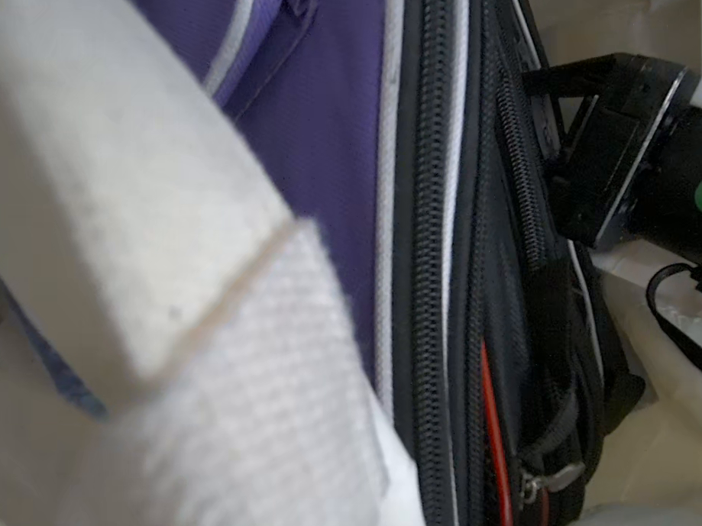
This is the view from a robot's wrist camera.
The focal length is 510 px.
Euclidean distance the point at (515, 407) to the purple case located at (315, 59) - 5 in.
which nearer the point at (535, 488) or the point at (114, 188) - The point at (114, 188).
